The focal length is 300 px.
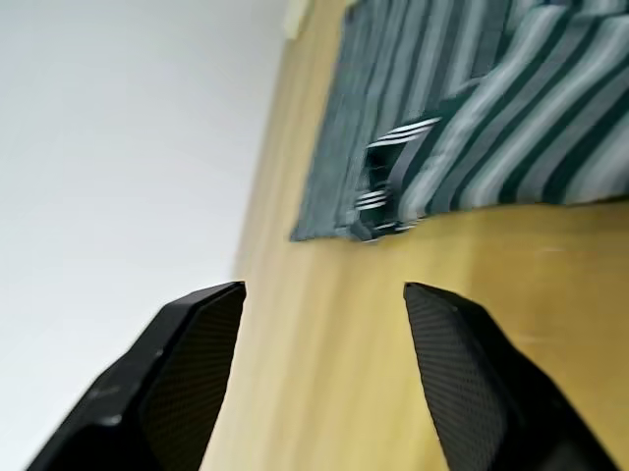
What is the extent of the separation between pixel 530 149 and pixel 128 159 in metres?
0.723

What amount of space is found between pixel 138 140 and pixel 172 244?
9.18 inches

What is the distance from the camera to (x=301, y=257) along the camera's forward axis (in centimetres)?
36.1

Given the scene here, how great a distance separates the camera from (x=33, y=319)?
1.863 feet

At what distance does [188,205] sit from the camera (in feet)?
2.241

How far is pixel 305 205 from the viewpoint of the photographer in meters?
0.385

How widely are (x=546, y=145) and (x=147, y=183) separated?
70.9cm

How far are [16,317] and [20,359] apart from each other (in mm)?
81

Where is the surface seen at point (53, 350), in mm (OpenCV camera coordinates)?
(-517, 189, 580)

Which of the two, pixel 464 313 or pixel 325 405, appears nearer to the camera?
pixel 464 313

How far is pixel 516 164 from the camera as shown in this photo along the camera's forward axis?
5.28 inches

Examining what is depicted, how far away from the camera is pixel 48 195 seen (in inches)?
22.58

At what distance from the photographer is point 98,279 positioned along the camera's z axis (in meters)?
0.610

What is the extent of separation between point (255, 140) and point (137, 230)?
340 mm

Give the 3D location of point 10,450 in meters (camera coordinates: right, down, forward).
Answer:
(-0.589, 0.378, 0.546)

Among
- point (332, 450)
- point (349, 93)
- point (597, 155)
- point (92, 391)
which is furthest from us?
point (349, 93)

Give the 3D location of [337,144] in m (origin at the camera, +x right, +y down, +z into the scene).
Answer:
(0.023, -0.122, 0.329)

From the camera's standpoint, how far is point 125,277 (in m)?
0.630

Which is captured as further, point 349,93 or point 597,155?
point 349,93

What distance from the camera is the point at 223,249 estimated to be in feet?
2.338

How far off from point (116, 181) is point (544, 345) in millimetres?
743

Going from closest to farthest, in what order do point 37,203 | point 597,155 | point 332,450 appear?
point 597,155 < point 332,450 < point 37,203

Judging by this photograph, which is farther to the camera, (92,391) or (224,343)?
(224,343)
